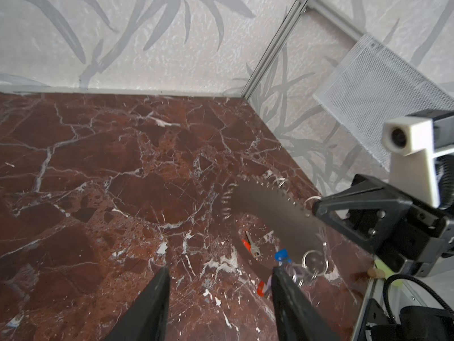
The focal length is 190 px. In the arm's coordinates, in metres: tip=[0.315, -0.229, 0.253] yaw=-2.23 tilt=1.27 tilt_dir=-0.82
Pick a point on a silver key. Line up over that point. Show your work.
Silver key: at (255, 250)
Where the gripper would land: (133, 335)
Gap right in the image ≈ 0.206 m
Gap up in the image ≈ 0.139 m
Image right, in the arm's axes = (cos(yaw), sin(yaw)) = (cos(-2.23), sin(-2.23)) = (-0.612, -0.790)
Image up, in the arm's axes = (-sin(yaw), cos(yaw)) = (0.790, -0.612)
Move = gap right · image right + gap up · image up = 0.206 · (-0.612, -0.790) + 0.139 · (0.790, -0.612) = (-0.016, -0.248) m
New position = tip + move = (0.315, -0.229) + (-0.016, -0.248) = (0.299, -0.477) m
Distance to move = √((-0.016)² + (-0.248)²) = 0.249 m
Lined up already (within 0.02 m)? 0.249 ≥ 0.02, so no
